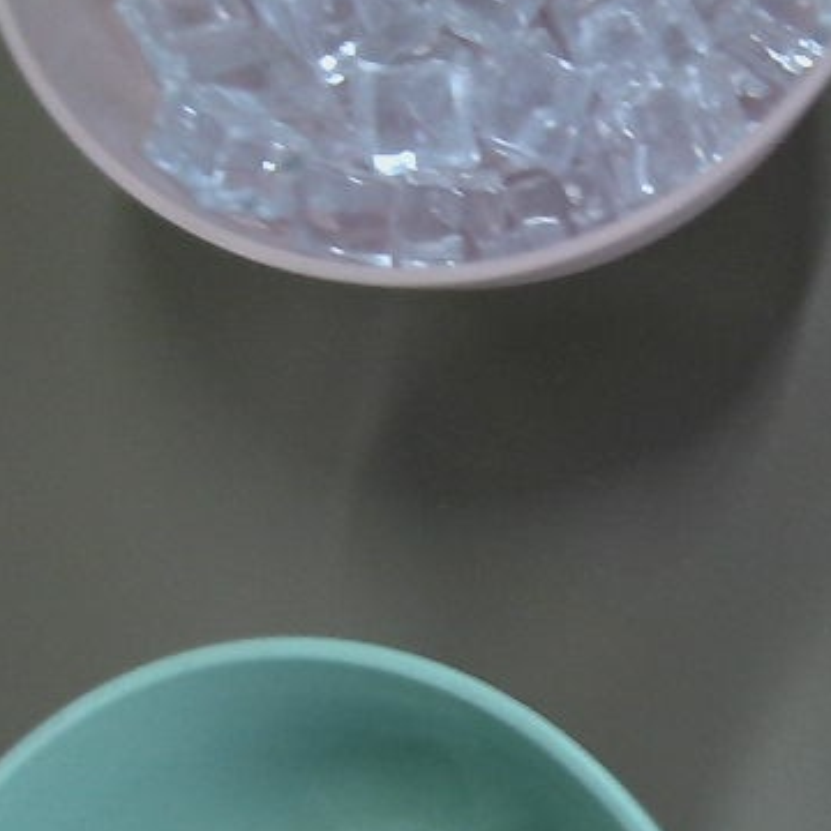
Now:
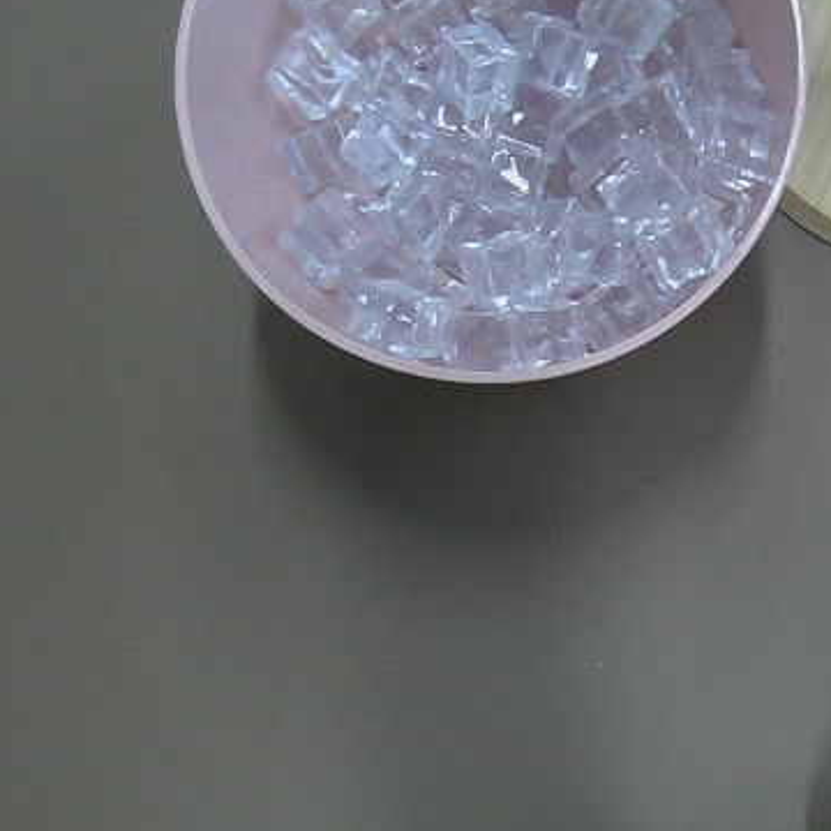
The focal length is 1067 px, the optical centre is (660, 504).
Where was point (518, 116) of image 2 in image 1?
out of view
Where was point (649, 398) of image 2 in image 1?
[624, 353]
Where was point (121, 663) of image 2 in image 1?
out of view
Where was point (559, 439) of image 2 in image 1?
[488, 380]
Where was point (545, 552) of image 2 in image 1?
[432, 529]
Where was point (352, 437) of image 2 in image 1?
[221, 310]
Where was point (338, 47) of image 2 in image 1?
out of view
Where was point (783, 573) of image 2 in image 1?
[744, 643]
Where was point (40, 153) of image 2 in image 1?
out of view
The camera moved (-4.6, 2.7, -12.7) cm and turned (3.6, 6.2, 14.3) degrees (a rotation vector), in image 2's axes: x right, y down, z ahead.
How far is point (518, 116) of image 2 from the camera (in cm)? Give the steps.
Same point in image 1: out of view, so can't triangulate
Depth ~ 38.2 cm
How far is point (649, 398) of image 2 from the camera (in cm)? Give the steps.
Same point in image 1: (624, 353)
Lens distortion: small
With the camera's turn undone = (624, 353) rotated by (-3.6, -6.2, -14.3) degrees = (481, 447)
Disparity in x = 481 - 649 = -168 px
Pixels from centre = 481 - 660 = -179 px
Depth = (focal length * move right - pixels from centre * move ahead) / disparity = (1067 * (-4.6) - (-179) * (-12.7)) / (-168) = (-4908.2 - 2273.3) / (-168) = -7181.5 / (-168) = 42.7 cm
